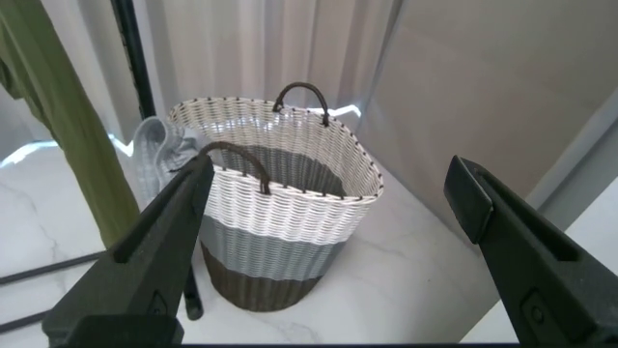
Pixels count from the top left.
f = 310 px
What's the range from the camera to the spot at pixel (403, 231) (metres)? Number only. 1.102
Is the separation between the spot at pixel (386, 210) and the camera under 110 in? Yes.
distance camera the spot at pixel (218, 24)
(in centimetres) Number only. 124.0
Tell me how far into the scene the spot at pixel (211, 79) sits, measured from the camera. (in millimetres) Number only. 1375
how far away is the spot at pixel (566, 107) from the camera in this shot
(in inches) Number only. 31.7
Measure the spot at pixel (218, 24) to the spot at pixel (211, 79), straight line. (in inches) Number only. 9.2
